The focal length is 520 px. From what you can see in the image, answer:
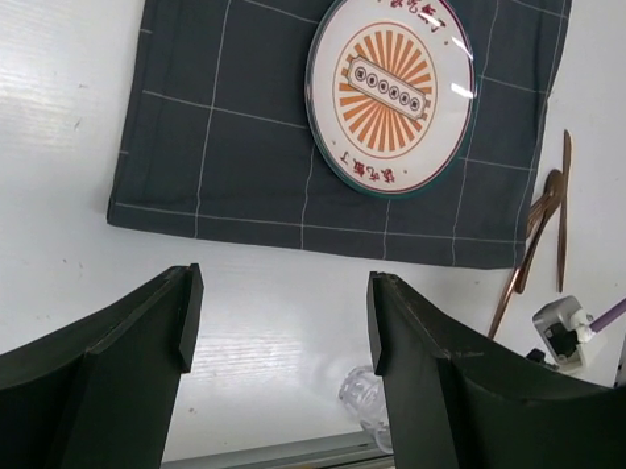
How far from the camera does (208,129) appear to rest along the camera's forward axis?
405mm

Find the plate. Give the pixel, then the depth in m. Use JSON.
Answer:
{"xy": [390, 84], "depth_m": 0.485}

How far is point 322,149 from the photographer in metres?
0.438

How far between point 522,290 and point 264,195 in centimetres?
38.2

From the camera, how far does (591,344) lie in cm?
39.4

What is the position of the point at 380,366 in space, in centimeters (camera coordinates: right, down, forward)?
(1.8, 3.5, 13.8)

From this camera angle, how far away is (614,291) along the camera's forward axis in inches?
30.51

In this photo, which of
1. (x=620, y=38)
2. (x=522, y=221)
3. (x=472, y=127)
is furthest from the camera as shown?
(x=620, y=38)

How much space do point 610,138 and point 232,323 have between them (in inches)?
22.51

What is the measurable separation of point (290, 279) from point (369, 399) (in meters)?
0.159

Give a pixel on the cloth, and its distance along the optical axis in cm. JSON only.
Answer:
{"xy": [224, 100], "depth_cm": 40.8}

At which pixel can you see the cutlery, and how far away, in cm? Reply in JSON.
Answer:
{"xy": [547, 214], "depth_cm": 64.4}

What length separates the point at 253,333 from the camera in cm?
46.3

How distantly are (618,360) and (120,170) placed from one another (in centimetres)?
80.1

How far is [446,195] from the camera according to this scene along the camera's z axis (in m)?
0.552

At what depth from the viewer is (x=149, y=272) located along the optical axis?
40.3 cm

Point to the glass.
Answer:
[364, 397]

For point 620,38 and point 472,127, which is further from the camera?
point 620,38

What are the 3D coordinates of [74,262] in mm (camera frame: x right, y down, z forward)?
(-174, 21, 372)

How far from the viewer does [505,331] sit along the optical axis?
0.653 meters

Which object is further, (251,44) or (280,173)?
(280,173)
